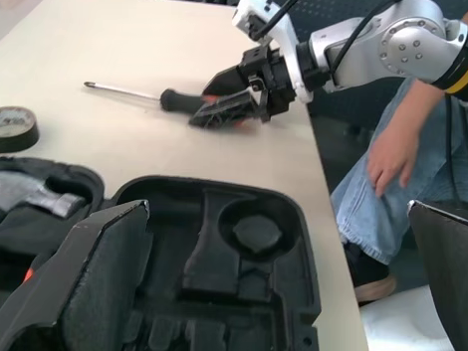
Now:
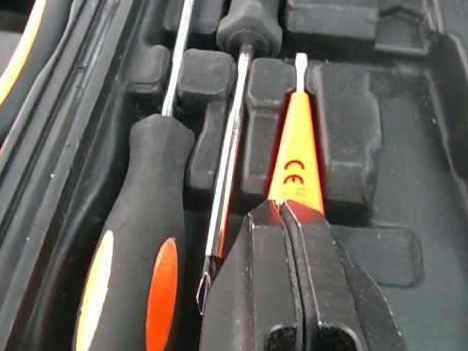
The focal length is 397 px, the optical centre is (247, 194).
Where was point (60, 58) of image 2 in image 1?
hidden
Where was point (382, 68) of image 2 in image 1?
[243, 309]
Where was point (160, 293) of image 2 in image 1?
out of view
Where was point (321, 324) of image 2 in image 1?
out of view
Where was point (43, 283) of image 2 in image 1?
out of view
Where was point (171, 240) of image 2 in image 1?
out of view
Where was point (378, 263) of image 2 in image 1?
out of view
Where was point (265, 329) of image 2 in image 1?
out of view
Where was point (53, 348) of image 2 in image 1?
out of view
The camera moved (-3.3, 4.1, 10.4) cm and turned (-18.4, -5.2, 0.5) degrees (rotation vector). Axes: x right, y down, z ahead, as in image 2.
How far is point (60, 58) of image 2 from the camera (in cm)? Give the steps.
In image 1: hidden, so can't triangulate
Estimated depth ~ 12.2 cm
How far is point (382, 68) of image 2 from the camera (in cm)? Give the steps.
In image 1: (243, 309)
Lens distortion: small
With the camera's turn undone = (243, 309) rotated by (18.4, 5.2, -0.5) degrees = (279, 178)
Shift in y = 178 - 68 = 110 px
Pixels from centre = 178 - 194 = -16 px
Depth = (focal length * move down - pixels from centre * move ahead) / shift = (397 * 4.1 - (-16) * 10.4) / 110 = (1627.7 - (-166.4)) / 110 = 1794.1 / 110 = 16.3 cm
